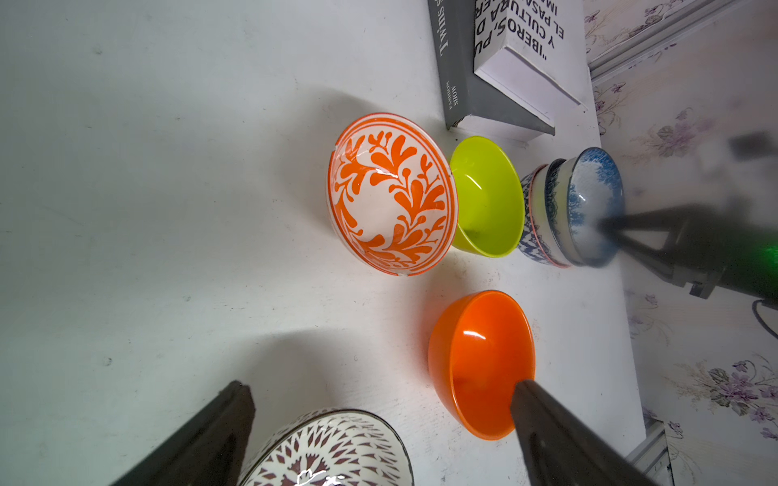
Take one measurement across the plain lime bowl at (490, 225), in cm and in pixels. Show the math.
Physical size ≈ 11.1 cm
Edge pixels: (485, 138), (489, 256)
Size in the image = sqrt((489 - 485)^2 + (256 - 138)^2) = 118 px
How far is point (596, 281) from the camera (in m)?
0.478
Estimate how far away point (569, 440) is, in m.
0.069
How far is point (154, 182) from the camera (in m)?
0.171
